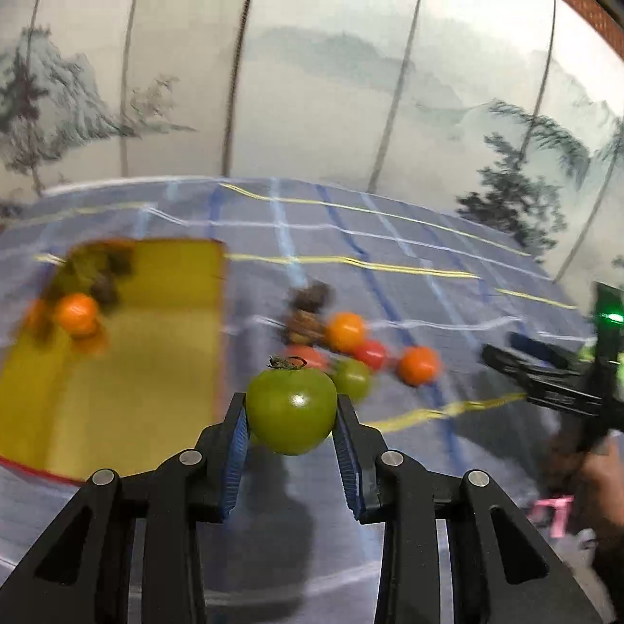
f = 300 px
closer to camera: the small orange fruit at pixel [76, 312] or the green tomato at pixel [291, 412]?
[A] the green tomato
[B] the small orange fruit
[A]
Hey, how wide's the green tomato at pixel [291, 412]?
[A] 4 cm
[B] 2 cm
[A]
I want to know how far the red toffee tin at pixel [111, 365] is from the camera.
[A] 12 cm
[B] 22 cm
[B]
